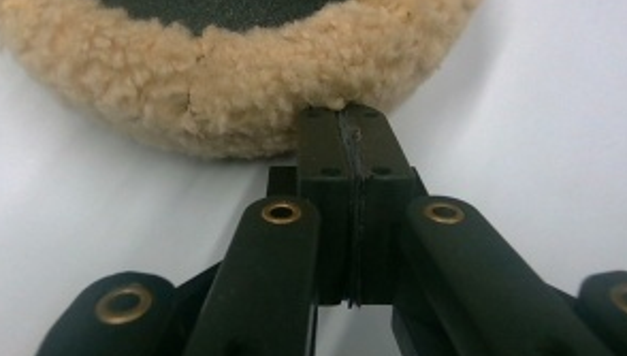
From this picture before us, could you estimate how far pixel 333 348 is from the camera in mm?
101

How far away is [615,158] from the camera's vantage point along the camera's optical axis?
0.120 m

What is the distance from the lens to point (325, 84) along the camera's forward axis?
0.098 metres

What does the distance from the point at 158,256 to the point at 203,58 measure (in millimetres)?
46

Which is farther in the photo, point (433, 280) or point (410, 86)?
point (410, 86)

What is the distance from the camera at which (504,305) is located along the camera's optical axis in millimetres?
57

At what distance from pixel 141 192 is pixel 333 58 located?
0.184ft

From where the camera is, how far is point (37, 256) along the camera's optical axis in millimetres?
105

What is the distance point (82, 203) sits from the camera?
0.110 metres

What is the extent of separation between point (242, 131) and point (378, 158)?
32 millimetres

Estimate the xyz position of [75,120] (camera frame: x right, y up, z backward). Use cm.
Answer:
(-6.2, 1.5, -11.8)

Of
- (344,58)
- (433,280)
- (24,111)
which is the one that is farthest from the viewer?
(24,111)

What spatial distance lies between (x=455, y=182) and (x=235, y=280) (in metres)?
0.072

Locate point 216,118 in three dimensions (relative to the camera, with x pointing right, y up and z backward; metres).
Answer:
(-0.022, 0.014, -0.104)

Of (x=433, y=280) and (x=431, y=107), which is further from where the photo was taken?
(x=431, y=107)

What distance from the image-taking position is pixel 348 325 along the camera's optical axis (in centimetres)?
10.1

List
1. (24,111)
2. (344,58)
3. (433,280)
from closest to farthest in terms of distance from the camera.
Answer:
1. (433,280)
2. (344,58)
3. (24,111)

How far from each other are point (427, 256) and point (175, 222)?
6.5 cm

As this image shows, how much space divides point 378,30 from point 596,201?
0.069 metres

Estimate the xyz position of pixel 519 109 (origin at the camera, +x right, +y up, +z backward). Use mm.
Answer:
(55, 18, -124)

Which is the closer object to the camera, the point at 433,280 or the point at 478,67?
the point at 433,280

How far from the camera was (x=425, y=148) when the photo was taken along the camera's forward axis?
0.389ft

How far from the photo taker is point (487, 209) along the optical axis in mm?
114
